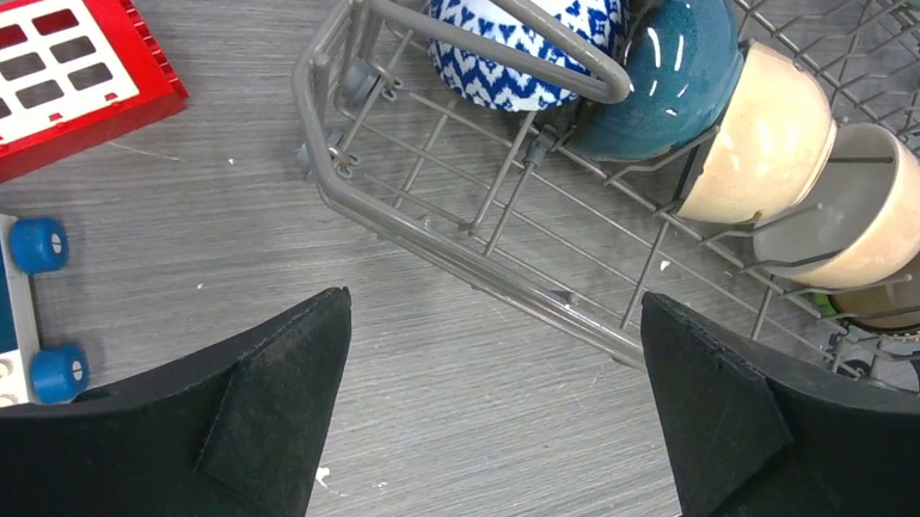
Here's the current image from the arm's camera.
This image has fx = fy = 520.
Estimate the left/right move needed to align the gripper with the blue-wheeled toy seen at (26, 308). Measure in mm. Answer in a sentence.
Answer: The side offset from the fingertips to the blue-wheeled toy seen at (26, 308) works out to 224mm to the left.
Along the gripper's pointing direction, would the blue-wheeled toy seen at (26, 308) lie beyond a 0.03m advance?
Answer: Yep.
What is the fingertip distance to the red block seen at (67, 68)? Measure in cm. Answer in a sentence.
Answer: The red block seen at (67, 68) lies roughly 24.7cm from the fingertips.
